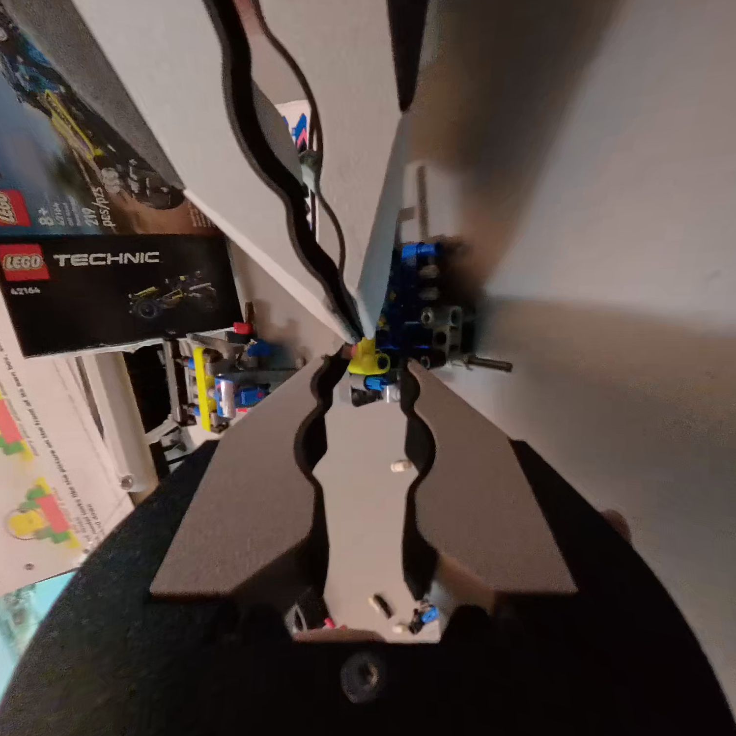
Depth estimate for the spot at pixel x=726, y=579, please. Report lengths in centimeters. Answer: Around 10.7 centimeters
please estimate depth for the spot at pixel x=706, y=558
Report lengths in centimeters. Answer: Around 11.0 centimeters
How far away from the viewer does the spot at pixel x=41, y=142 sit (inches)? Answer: Around 9.8 inches
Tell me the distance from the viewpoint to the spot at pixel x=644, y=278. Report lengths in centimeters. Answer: Around 11.2 centimeters
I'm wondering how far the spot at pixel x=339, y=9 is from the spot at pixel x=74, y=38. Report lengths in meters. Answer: Around 0.055 meters
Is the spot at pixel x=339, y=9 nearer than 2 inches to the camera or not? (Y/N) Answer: N
